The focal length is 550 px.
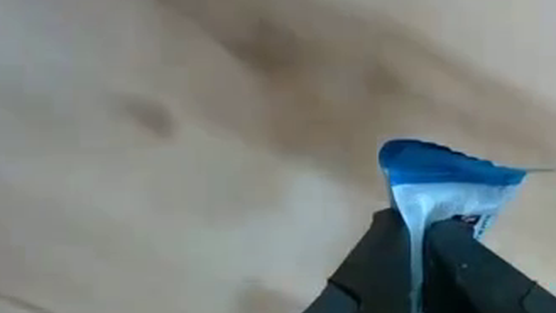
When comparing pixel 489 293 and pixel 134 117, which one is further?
pixel 134 117

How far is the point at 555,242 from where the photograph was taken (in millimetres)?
186

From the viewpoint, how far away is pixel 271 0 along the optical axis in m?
0.189

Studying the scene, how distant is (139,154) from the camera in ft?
0.669

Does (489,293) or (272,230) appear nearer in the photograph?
(489,293)

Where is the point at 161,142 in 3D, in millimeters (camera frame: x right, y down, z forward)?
(-39, -5, 202)

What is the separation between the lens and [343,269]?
7.9 centimetres

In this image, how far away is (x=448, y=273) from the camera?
7.8 centimetres

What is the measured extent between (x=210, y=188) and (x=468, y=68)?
0.100 m

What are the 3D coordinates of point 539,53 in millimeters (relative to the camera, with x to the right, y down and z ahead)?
(90, -36, 177)

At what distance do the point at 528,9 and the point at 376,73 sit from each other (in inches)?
2.23

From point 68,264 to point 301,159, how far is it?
3.66 inches

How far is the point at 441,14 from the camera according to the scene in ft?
0.594

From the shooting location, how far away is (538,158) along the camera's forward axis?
7.18 inches

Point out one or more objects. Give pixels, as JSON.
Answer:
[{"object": "blue-and-silver candy", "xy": [448, 176]}]

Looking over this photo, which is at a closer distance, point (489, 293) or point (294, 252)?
point (489, 293)

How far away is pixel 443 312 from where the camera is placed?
8.3cm

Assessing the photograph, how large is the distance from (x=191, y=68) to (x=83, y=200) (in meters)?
0.061
